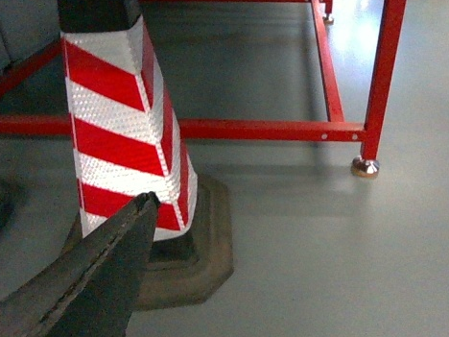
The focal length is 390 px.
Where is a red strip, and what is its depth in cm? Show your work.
Location: (88, 70)
Opposite edges: (94, 92), (109, 64)
Apparent size = √((109 − 94)² + (92 − 64)²) = 32 px
Actual size ≈ 5.4 cm
Depth = focal length × actual size ÷ apparent size = 390 × 5.4 ÷ 32 = 65.8 cm
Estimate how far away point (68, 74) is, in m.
0.607
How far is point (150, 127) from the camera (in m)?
0.664
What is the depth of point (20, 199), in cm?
100.4
